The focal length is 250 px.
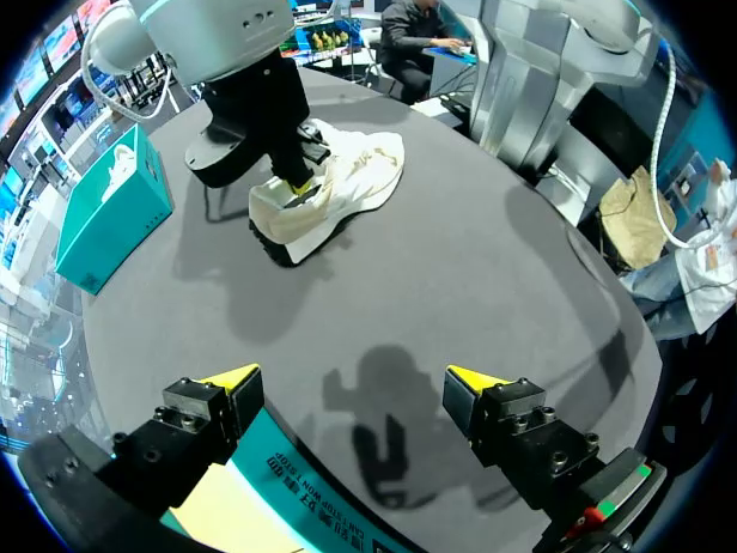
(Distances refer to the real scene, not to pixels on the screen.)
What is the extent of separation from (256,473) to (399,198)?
0.413 metres

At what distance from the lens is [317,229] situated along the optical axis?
34.9 centimetres

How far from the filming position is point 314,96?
56.4 cm

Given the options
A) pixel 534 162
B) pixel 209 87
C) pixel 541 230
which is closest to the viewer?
pixel 209 87

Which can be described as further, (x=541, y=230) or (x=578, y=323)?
(x=541, y=230)

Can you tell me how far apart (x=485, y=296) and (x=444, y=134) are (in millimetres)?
376

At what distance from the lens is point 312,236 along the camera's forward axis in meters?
0.352

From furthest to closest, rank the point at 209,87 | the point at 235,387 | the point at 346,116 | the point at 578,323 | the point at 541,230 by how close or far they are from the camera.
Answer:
the point at 346,116 > the point at 541,230 > the point at 578,323 > the point at 209,87 > the point at 235,387

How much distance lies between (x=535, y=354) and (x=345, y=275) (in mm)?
302

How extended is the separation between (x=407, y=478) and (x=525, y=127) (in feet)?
2.975

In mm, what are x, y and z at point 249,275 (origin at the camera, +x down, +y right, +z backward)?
(-1, -176, -346)

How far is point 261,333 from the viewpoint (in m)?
0.311

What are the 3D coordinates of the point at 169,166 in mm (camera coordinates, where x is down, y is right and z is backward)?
(-294, -528, -470)

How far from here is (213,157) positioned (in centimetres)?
15.2

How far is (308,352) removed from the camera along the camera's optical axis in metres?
0.303

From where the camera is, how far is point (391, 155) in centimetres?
36.6

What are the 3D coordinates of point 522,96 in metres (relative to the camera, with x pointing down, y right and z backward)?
(-0.509, 0.435, -0.478)

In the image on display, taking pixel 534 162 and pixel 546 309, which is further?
pixel 534 162

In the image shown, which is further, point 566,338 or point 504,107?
point 504,107

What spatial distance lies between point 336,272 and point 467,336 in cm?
19.8

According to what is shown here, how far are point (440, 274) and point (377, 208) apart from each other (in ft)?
0.474

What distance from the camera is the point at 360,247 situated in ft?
1.197

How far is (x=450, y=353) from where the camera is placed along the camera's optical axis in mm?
303
